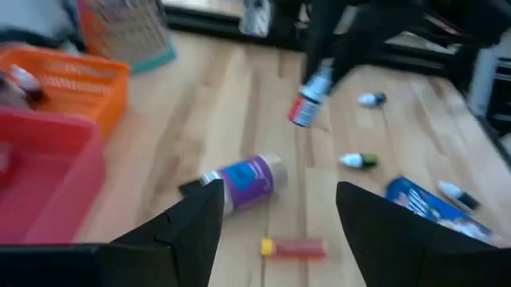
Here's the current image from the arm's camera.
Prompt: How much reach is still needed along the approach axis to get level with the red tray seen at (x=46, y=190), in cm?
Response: 14.1

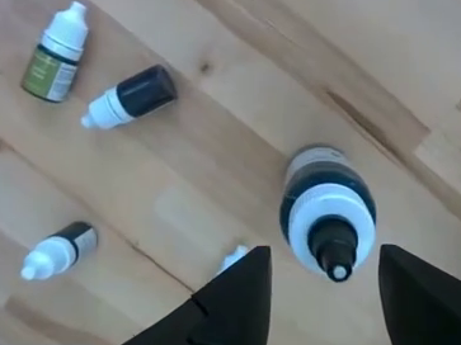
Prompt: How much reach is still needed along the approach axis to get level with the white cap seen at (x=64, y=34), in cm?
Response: 10.8

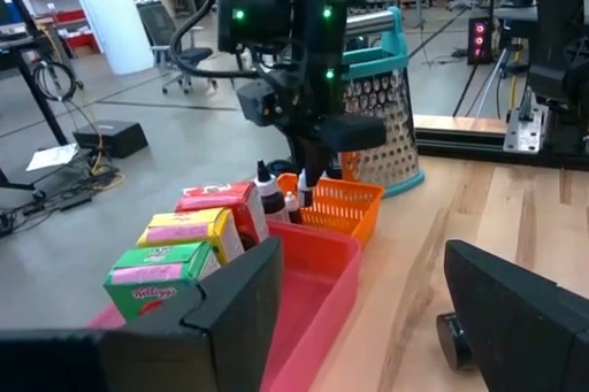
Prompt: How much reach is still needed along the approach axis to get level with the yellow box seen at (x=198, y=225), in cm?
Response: 18.7

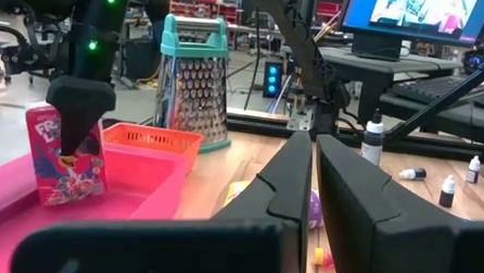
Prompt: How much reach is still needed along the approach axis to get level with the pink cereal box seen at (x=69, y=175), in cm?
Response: 26.4

